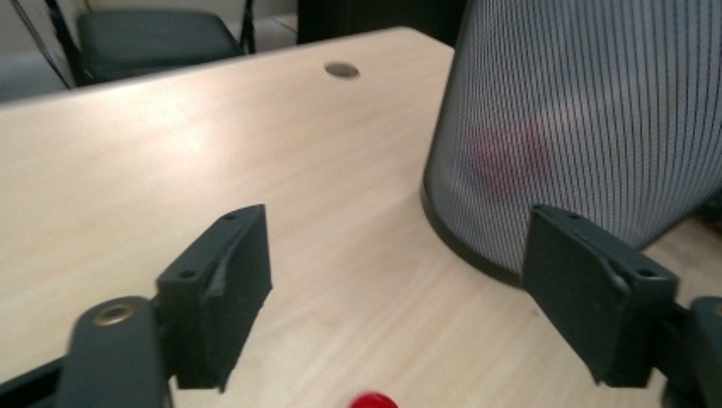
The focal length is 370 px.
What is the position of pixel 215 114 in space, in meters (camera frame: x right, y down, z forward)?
(-0.152, -0.093, 0.383)

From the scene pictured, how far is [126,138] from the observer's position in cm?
33.5

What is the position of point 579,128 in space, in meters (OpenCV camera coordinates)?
(0.119, -0.041, 0.200)

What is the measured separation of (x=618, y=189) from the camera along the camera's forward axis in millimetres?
210

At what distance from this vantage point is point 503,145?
0.769ft

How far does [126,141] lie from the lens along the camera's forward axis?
0.331 metres

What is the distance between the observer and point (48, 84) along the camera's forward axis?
1254 millimetres

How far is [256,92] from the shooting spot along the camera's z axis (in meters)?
0.429

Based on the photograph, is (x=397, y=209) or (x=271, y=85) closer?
(x=397, y=209)

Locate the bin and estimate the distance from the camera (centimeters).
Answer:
(586, 119), 19.5 centimeters

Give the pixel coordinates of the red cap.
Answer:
[372,400]

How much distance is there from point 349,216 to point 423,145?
0.473ft

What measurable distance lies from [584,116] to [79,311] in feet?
1.015

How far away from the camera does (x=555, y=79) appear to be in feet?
0.635

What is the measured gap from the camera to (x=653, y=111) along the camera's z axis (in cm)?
17.9

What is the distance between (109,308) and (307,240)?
0.730 feet

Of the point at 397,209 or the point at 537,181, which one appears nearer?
the point at 537,181

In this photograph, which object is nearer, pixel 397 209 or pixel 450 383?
pixel 450 383

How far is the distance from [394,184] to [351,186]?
0.042 m
